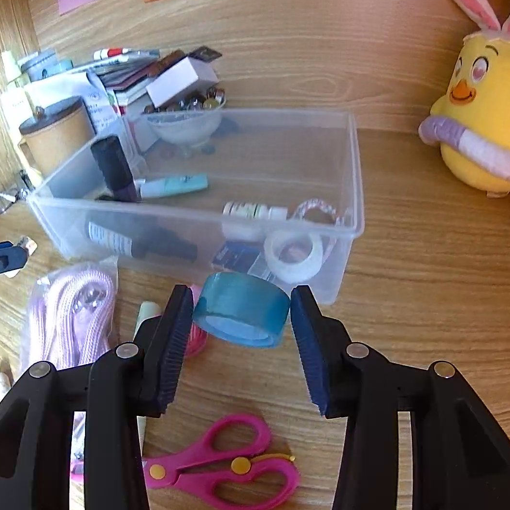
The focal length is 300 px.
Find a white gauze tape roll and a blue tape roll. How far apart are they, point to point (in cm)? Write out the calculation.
White gauze tape roll: pixel (305, 270), depth ~ 17.6 cm
Blue tape roll: pixel (240, 309), depth ~ 10.3 cm
Difference in the image plane ~ 3.9 cm
Depth difference = 17.6 - 10.3 = 7.3 cm
Straight-line distance = sqrt(difference in the image plane**2 + depth difference**2) = sqrt(3.9**2 + 7.3**2) = 8.3 cm
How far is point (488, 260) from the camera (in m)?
0.188
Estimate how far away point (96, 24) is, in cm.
36.7
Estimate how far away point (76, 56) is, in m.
0.411
